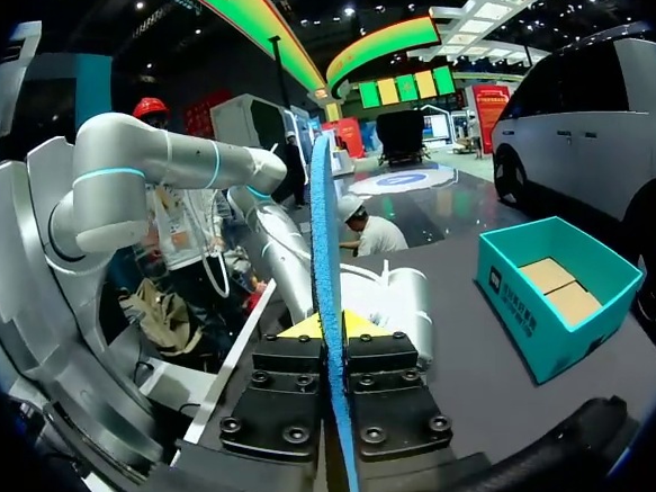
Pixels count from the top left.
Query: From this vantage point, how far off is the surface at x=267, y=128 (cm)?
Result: 513.8
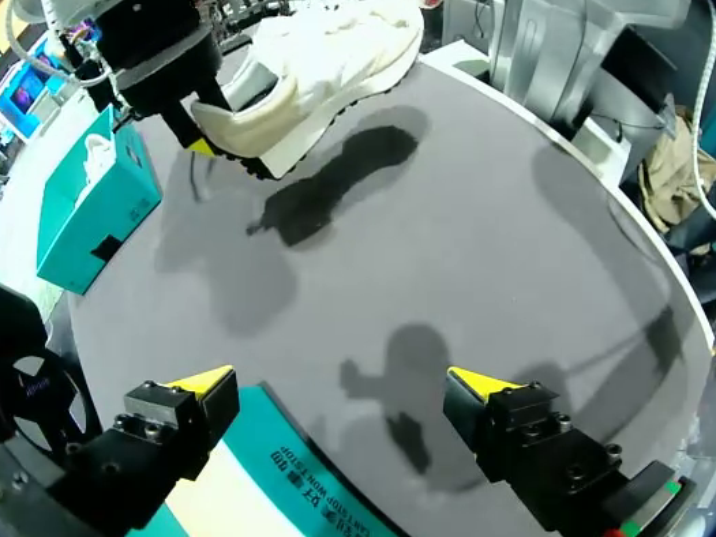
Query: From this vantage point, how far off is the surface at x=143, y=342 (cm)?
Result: 36.2
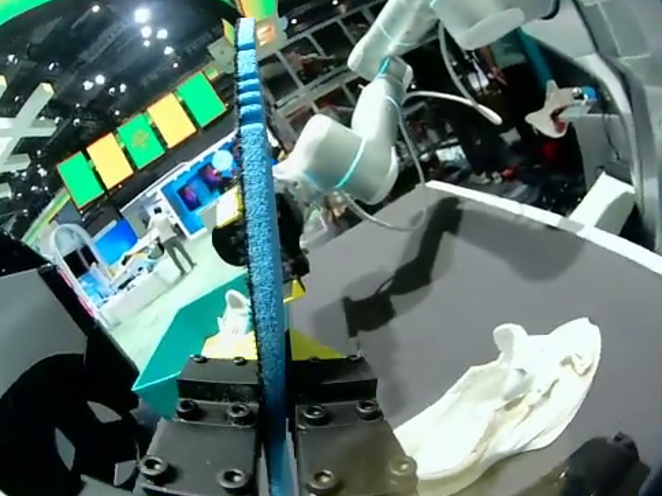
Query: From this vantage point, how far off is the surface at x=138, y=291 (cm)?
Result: 431.0
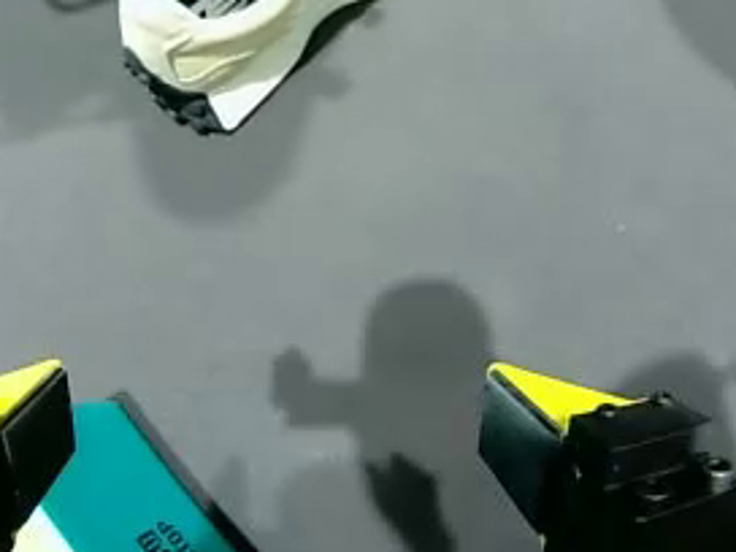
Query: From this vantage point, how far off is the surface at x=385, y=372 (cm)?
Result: 33.4
